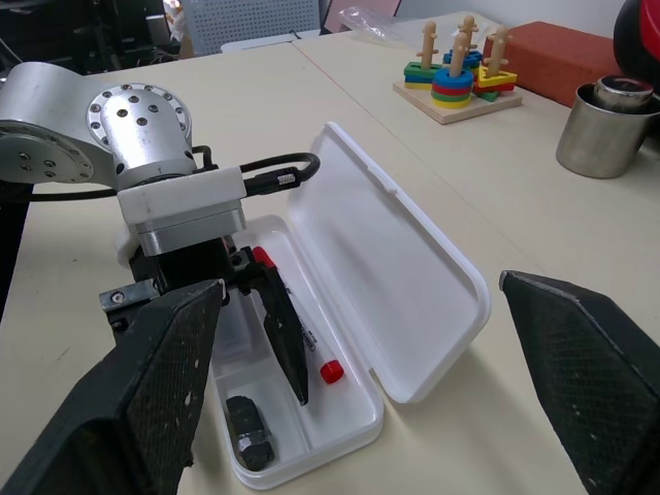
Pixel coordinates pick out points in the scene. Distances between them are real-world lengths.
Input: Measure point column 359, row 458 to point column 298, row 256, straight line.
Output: around 6.3 inches
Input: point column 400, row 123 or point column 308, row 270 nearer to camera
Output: point column 308, row 270
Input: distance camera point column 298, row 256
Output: around 13.0 inches
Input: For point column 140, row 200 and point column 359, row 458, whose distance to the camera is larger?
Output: point column 359, row 458
